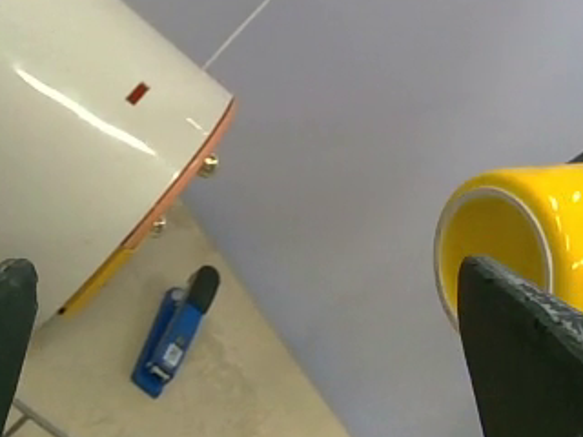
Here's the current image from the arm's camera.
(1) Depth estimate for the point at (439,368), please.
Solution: 0.855 m.
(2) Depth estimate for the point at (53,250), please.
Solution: 0.470 m.
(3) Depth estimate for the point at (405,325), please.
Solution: 0.866 m.
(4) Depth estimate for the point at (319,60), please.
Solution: 0.878 m.
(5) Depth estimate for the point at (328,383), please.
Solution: 0.916 m.
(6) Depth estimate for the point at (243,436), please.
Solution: 0.721 m.
